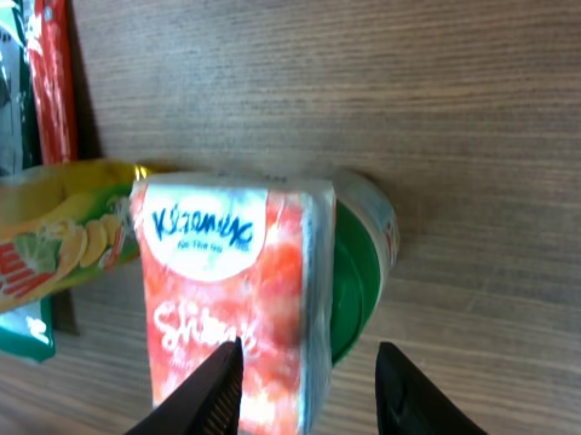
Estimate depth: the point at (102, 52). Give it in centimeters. 24.0 cm.
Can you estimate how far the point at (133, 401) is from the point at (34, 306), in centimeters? 10.2 cm.
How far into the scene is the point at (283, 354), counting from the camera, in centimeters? 10.4 cm.
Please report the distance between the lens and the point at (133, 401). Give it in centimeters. 30.1 cm.
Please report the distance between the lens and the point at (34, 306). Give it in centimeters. 29.5 cm.
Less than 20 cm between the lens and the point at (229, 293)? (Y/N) Y.
